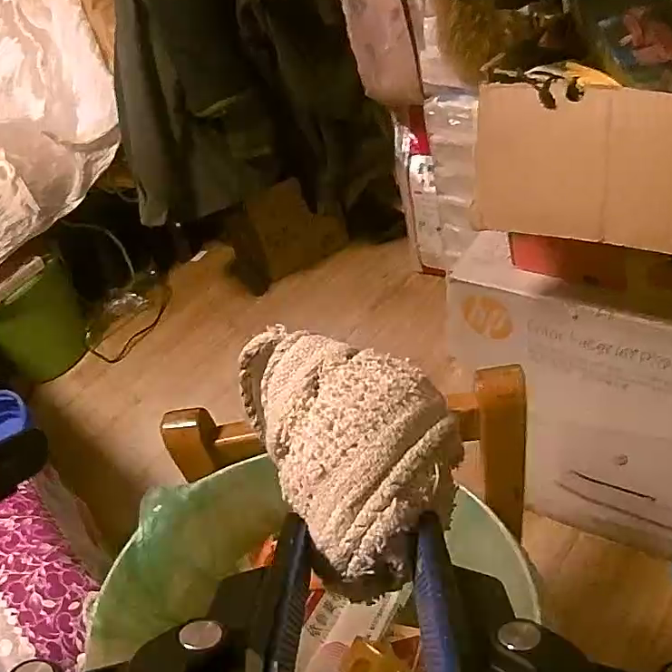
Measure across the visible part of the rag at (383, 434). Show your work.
True size ≈ 4.1 cm
Edges: (279, 481), (447, 407)
Size in the image = √((447 - 279)² + (481 - 407)²) = 184 px
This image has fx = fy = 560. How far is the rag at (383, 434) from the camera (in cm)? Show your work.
Depth = focal length · true size / size in the image = 560 · 4.1 / 184 = 12.5 cm
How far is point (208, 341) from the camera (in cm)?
140.0
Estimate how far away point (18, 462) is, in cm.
17.3
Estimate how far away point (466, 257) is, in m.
0.65
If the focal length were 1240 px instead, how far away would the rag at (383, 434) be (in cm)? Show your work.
Depth = focal length · true size / size in the image = 1240 · 4.1 / 184 = 27.6 cm
